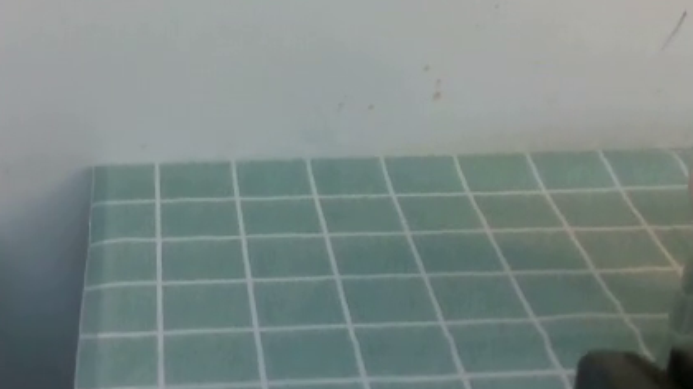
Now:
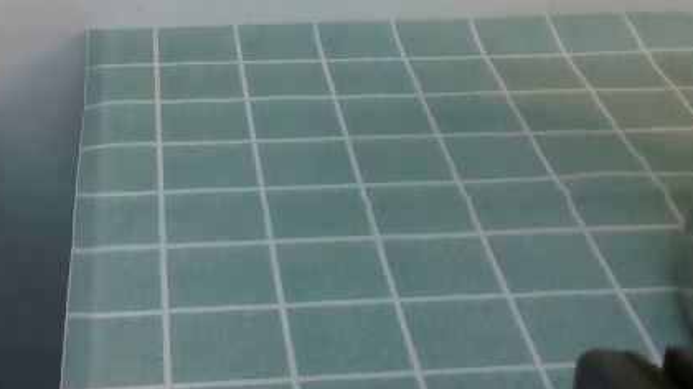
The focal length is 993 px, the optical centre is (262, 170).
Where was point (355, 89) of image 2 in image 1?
[345, 227]
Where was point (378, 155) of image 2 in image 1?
[367, 295]
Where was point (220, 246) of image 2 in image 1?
[215, 388]
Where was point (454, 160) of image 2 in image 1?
[438, 300]
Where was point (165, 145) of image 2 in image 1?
[165, 285]
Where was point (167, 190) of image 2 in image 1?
[166, 330]
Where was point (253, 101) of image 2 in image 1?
[248, 239]
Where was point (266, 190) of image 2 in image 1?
[260, 330]
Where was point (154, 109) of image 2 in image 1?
[155, 247]
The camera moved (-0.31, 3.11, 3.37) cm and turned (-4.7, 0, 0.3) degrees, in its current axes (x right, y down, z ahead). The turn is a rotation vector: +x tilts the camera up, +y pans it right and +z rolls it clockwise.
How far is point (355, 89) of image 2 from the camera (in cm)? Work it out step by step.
Match in image 1: (345, 227)
Lens distortion: small
Without the rotation = (345, 227) rotated by (4.7, 0, -0.3) degrees = (345, 145)
Parallax in y = 145 − 89 = 56 px
Pixels from centre = 145 − 170 = -25 px
Depth = (focal length × move down − pixels from centre × move ahead) / parallax = (993 × 3.11 − (-25) × 3.37) / 56 = (3088.23 − (-84.25)) / 56 = 3172.48 / 56 = 56.7 cm
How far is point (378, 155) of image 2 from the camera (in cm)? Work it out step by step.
Match in image 1: (367, 295)
Lens distortion: small
Without the rotation = (367, 295) rotated by (4.7, 0, -0.3) degrees = (367, 212)
Parallax in y = 212 − 155 = 57 px
Pixels from centre = 212 − 170 = 42 px
Depth = (focal length × move down − pixels from centre × move ahead) / parallax = (993 × 3.11 − 42 × 3.37) / 57 = (3088.23 − 141.54) / 57 = 2946.69 / 57 = 51.7 cm
